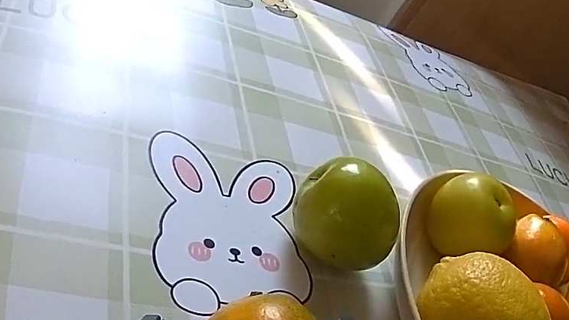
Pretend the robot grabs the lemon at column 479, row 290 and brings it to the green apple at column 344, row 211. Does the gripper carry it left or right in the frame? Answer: Left.
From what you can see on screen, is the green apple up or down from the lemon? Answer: Up.
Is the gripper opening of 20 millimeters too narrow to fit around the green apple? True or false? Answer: True.
